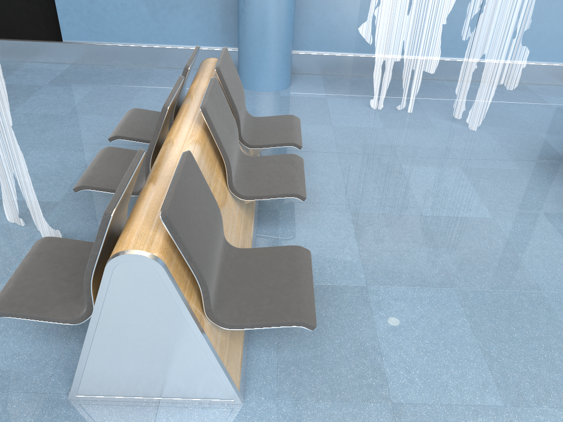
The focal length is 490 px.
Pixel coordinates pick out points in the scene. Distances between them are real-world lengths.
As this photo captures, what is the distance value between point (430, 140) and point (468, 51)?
0.87 metres

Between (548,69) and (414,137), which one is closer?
(414,137)

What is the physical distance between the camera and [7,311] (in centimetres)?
188

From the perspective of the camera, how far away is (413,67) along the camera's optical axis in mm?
4678

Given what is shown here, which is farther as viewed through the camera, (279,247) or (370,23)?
(370,23)

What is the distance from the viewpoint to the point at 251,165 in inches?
119

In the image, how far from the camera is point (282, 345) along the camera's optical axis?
7.63 feet

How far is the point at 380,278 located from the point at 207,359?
1230 mm

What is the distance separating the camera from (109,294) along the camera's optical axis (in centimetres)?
171

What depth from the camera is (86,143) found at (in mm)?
4021

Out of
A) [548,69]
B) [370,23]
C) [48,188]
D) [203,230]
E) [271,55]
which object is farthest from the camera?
[548,69]

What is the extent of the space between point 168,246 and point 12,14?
552 centimetres

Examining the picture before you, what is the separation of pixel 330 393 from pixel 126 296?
988mm

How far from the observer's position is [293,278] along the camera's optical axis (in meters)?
2.12

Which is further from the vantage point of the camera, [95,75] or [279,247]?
[95,75]

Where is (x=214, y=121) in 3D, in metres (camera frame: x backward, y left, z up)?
(-2.52, 0.35, 0.46)

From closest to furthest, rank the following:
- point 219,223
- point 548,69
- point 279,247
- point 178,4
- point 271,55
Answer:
point 219,223 < point 279,247 < point 271,55 < point 178,4 < point 548,69

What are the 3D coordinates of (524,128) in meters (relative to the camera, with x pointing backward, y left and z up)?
(-4.71, -2.35, 0.80)

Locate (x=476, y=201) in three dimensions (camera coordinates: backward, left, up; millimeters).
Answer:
(-3526, -1413, 70)

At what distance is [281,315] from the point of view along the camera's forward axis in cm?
193

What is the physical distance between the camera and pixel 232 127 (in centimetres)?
288

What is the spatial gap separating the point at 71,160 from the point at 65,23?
2610 mm

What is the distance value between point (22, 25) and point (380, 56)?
4303 millimetres
